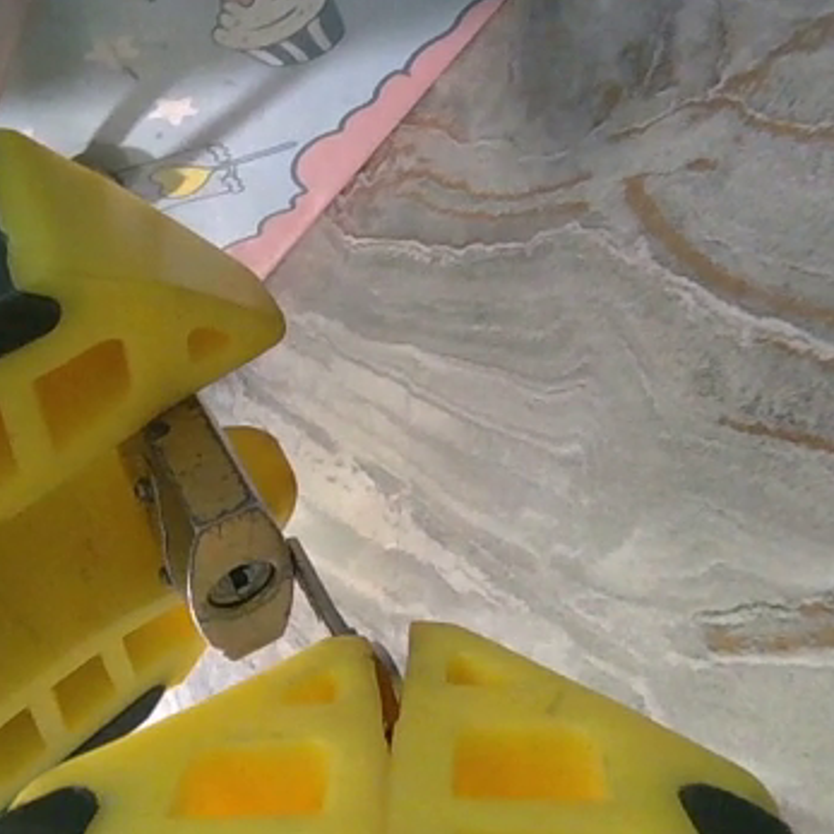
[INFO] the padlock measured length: 0.026m.
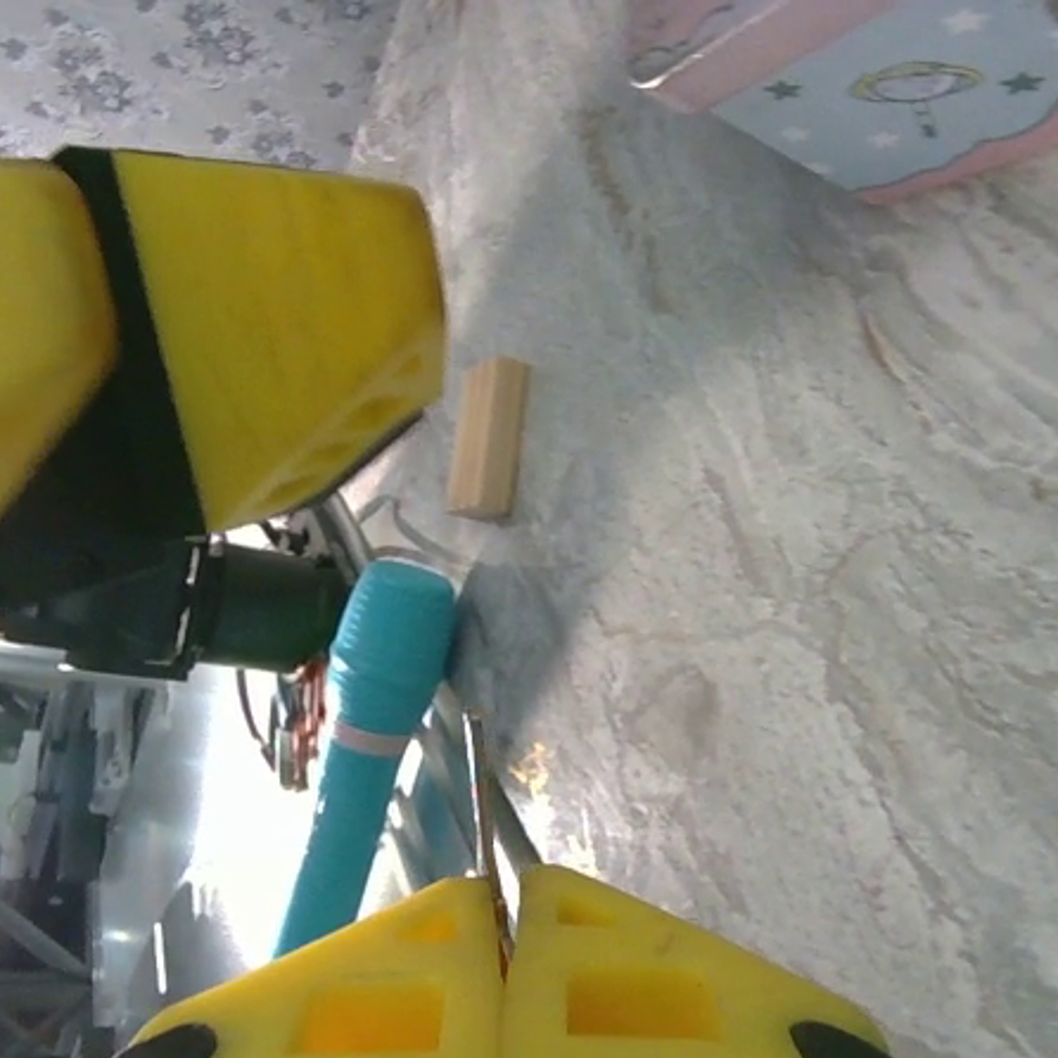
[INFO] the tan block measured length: 0.064m.
